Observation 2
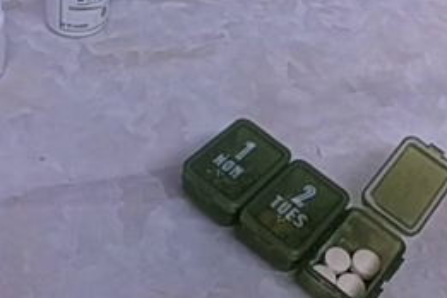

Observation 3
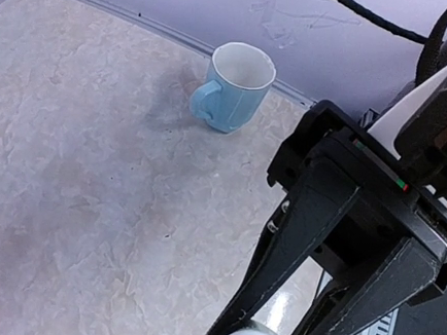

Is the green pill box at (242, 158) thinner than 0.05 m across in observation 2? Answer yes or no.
yes

